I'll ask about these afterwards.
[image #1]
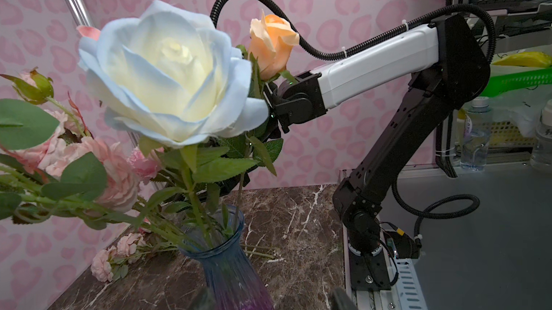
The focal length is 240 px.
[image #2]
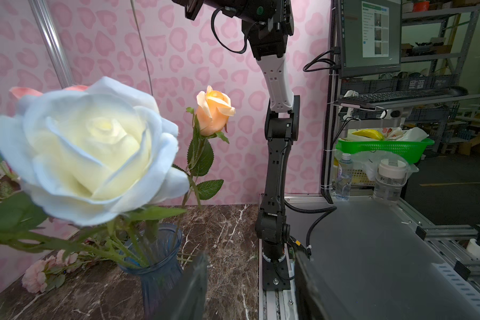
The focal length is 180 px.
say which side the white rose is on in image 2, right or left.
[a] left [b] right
a
